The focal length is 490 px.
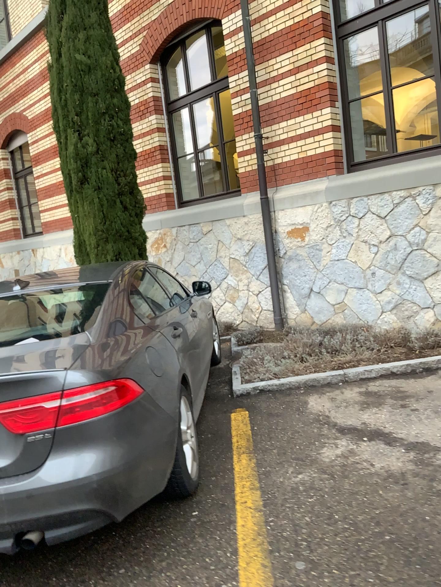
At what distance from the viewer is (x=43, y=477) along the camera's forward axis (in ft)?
6.63

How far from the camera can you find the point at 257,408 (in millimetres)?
4059

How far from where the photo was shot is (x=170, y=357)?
8.98 ft

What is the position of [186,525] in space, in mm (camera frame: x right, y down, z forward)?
(-171, 1221, 2510)

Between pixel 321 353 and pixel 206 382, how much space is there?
3.80 feet

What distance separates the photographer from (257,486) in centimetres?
279

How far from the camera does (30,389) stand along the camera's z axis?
206 centimetres

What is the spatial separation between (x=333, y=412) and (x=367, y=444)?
60 cm

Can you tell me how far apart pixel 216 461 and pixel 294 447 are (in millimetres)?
518

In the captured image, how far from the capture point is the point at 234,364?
15.7 feet

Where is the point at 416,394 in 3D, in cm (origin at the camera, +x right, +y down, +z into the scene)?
(150, 82, 375)

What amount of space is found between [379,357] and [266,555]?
283cm

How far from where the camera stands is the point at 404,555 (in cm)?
205

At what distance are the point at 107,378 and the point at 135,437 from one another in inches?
12.8

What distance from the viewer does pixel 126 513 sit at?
2.49 meters

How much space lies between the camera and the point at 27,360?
2.27m

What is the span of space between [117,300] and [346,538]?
1696 millimetres

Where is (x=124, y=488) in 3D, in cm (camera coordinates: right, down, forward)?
(-43, 90, 219)
